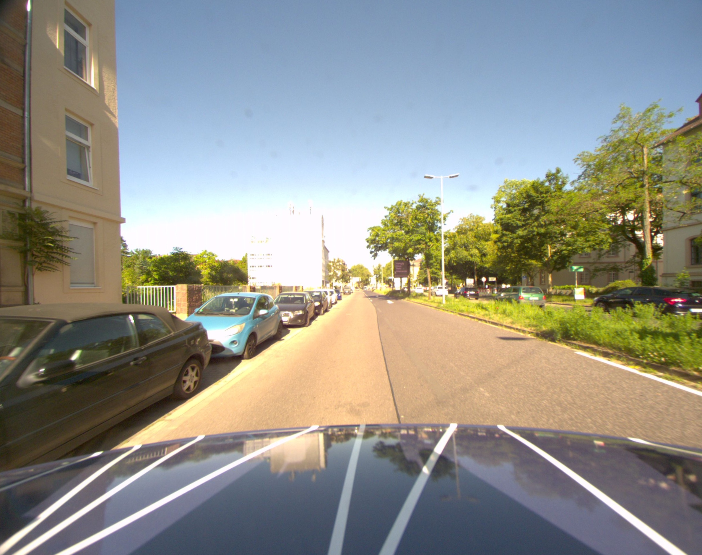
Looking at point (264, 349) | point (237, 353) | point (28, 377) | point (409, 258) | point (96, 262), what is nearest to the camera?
point (28, 377)

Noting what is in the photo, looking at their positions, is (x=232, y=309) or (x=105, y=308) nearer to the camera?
(x=232, y=309)

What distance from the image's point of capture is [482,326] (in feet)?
32.7

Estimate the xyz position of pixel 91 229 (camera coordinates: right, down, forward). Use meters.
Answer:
(-9.63, -1.77, 10.66)

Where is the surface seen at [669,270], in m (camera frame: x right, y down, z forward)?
(27.77, -0.60, 22.08)

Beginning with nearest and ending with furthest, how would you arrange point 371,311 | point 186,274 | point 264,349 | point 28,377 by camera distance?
point 28,377, point 264,349, point 371,311, point 186,274

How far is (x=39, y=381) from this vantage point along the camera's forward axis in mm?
2376

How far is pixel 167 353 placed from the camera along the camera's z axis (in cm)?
371

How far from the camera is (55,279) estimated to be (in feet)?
30.5

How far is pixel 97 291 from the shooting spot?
1057cm

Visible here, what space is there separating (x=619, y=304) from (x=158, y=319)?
18.4 meters

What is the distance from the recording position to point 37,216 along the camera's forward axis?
840 cm

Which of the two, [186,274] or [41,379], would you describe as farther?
[186,274]

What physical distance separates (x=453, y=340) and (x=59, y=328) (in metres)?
7.89

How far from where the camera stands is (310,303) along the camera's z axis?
39.3ft

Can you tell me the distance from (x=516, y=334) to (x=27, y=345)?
9.67 metres

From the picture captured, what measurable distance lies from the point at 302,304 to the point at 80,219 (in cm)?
844

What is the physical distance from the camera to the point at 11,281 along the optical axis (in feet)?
27.0

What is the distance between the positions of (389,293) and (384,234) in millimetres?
18493

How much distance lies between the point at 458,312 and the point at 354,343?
7.62m

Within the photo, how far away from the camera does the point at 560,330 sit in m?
6.31

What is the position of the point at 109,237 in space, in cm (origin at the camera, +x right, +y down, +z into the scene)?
(-944, -154, 1116)

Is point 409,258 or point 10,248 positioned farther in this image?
point 409,258
